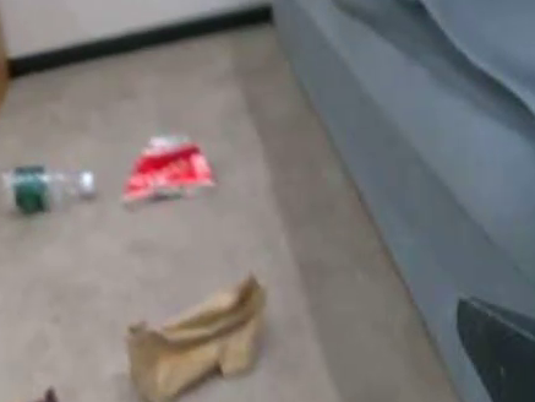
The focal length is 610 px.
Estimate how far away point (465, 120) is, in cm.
49.5
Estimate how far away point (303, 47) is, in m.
1.247
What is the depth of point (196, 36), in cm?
182.6
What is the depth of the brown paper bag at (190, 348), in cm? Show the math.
Real span ≈ 16.5 cm
Edge pixels: (131, 373), (261, 319)
Span in the image = √((261 − 131)² + (373 − 319)²) = 141 px
Depth = focal length × real span ÷ span in the image = 610 × 16.5 ÷ 141 = 71.4 cm
